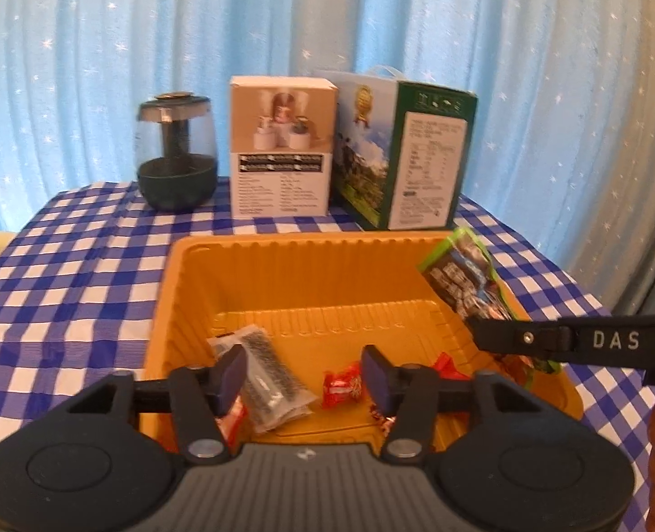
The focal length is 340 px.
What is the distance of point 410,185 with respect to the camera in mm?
403

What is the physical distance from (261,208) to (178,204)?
0.396 feet

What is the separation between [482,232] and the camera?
494mm

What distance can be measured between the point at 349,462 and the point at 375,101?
1.296 feet

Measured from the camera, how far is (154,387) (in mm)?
81

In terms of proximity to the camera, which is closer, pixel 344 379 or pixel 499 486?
pixel 499 486

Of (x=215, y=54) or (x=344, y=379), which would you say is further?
(x=215, y=54)

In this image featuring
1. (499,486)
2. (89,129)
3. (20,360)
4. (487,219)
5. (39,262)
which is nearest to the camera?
(499,486)

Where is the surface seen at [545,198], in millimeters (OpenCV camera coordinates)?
(589, -180, 763)

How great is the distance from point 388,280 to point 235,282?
141mm

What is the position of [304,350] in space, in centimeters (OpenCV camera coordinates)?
(-1.9, 7.0, 27.2)

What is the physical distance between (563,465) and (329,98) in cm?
43.0

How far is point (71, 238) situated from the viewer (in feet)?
1.199

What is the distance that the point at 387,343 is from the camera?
0.945 feet

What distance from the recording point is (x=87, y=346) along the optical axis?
0.766ft

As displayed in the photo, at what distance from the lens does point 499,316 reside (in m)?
0.183

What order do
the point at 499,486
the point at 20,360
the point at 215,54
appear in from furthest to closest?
the point at 215,54, the point at 20,360, the point at 499,486

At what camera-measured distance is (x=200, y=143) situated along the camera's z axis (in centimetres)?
44.2

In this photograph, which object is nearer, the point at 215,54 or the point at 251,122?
the point at 251,122

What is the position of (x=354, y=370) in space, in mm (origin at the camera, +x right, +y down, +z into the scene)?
(21, 78, 243)

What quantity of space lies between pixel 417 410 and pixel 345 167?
0.439 meters

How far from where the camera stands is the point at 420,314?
0.321m

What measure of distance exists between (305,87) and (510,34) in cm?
58.4
